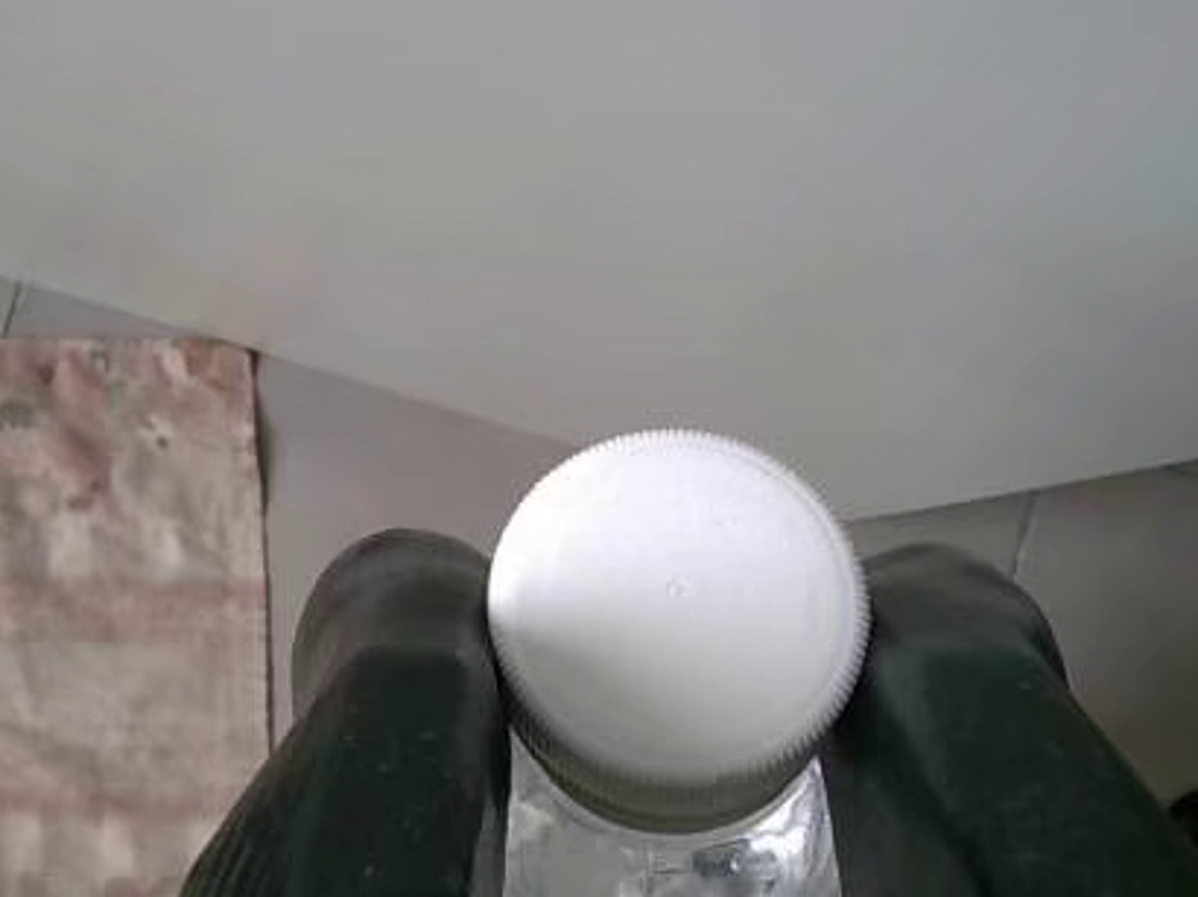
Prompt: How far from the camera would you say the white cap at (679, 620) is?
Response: 82 millimetres.

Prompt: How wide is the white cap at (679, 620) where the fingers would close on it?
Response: 27 millimetres.

